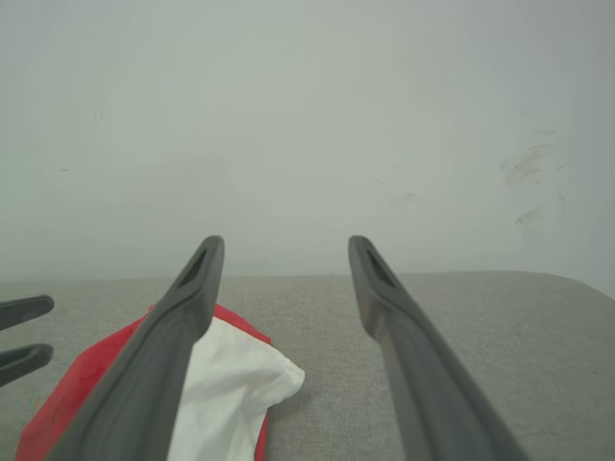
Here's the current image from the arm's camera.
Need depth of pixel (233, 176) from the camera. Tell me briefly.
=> About 56.6 cm from the camera.
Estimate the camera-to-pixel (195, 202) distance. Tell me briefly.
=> Roughly 58.6 cm.
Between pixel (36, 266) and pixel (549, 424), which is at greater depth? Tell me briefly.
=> My answer is pixel (36, 266).
